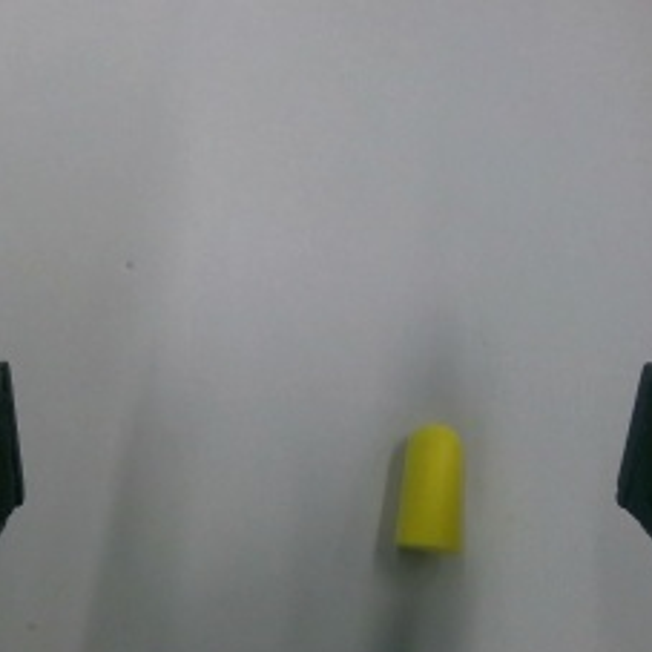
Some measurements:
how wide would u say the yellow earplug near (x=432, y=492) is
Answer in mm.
11 mm

